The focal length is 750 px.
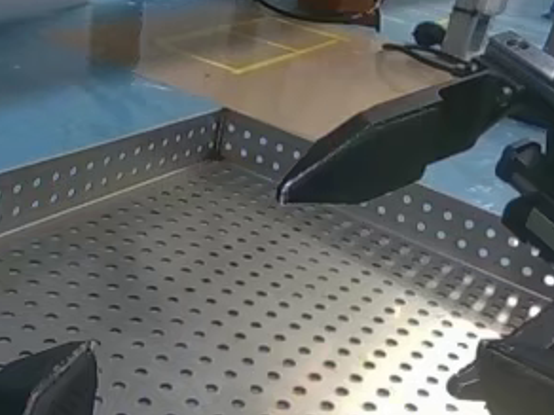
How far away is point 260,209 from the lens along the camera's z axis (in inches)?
20.10

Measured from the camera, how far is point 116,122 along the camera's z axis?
60.3 cm

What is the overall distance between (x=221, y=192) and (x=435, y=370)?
21.0cm

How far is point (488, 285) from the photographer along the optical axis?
47.5cm

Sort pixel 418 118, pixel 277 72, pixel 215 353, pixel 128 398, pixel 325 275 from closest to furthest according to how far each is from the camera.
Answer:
pixel 418 118, pixel 128 398, pixel 215 353, pixel 325 275, pixel 277 72

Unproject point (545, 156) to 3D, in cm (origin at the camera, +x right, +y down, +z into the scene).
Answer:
(7.8, -1.4, 22.8)

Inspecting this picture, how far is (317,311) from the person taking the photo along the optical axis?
405 millimetres

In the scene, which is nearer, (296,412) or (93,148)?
(296,412)

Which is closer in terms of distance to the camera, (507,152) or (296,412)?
(507,152)

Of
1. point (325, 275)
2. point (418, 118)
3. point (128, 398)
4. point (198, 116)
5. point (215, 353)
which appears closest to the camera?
point (418, 118)

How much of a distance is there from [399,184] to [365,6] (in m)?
1.01

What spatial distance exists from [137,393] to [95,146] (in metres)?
0.20

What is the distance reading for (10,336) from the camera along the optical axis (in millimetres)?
331

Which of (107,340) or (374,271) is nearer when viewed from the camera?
(107,340)

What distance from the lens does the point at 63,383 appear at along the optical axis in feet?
0.28

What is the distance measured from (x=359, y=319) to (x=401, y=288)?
52mm

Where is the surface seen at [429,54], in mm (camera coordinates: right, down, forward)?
(198, -199, 1024)

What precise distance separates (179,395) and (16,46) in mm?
526

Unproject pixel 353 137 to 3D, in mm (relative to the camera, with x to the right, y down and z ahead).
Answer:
(21, -19, 209)

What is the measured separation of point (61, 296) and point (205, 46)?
55.0 centimetres

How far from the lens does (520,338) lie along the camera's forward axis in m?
0.17

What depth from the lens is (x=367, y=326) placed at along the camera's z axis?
0.40m

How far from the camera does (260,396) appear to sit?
1.076ft
